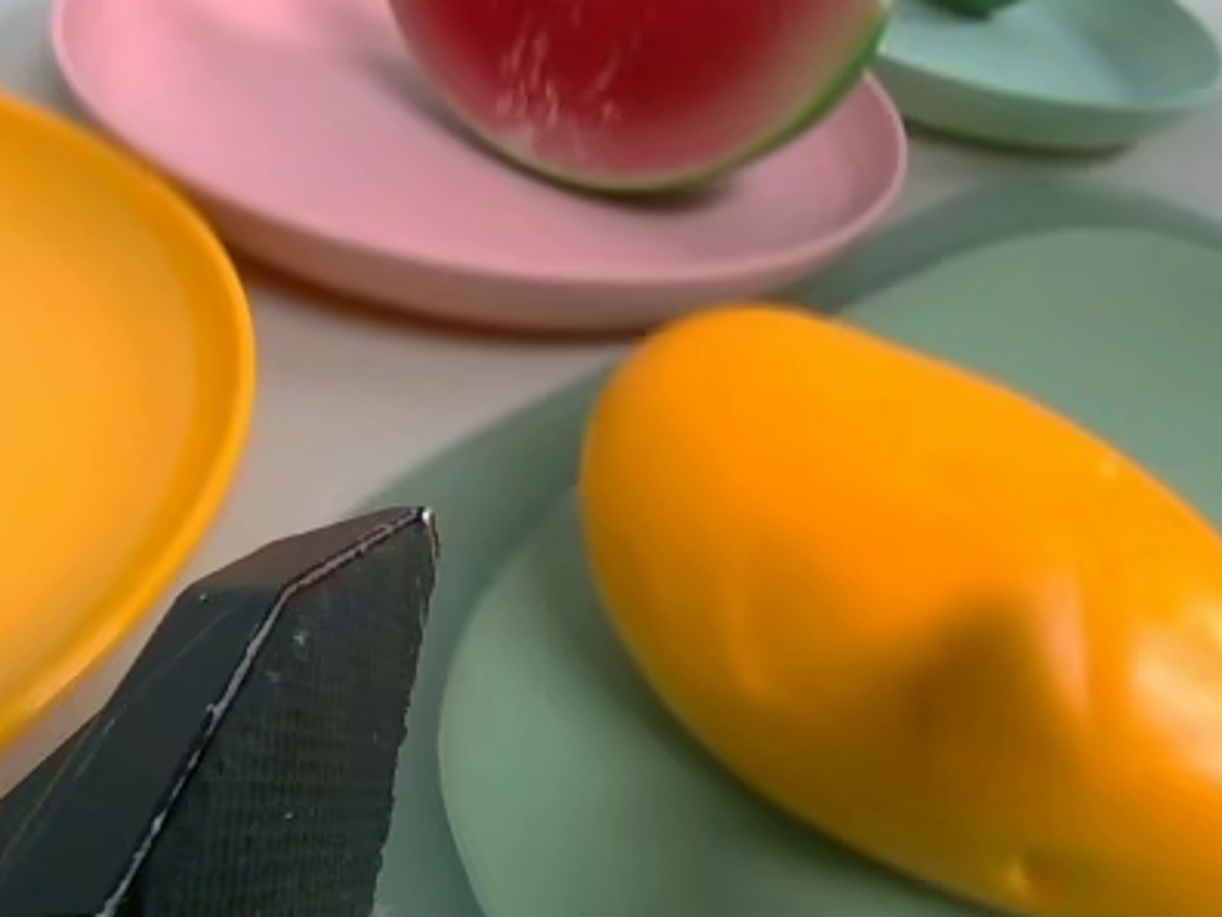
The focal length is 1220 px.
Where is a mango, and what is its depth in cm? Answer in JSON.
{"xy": [945, 628], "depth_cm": 13.2}
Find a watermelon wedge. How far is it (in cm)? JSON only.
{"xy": [624, 50], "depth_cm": 26.7}
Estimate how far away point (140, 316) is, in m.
0.202
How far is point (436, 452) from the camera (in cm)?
20.6
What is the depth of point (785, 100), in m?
0.258
